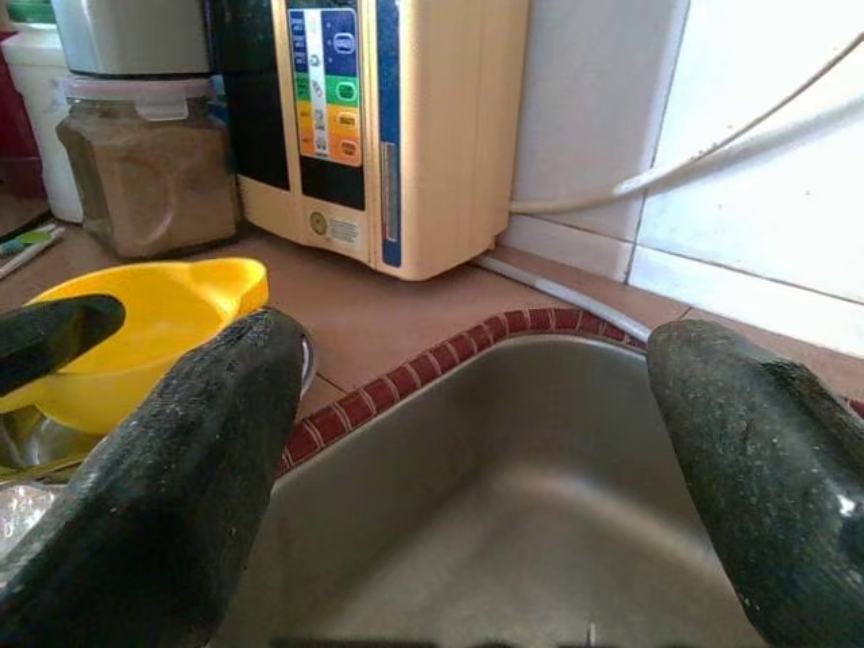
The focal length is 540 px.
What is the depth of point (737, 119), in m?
0.36
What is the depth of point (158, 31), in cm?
42.3
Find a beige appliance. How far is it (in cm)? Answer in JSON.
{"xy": [373, 108], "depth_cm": 35.3}
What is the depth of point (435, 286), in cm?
43.1
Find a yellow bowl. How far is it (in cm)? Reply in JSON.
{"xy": [178, 304], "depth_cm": 28.6}
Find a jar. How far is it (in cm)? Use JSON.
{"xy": [145, 145], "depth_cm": 41.5}
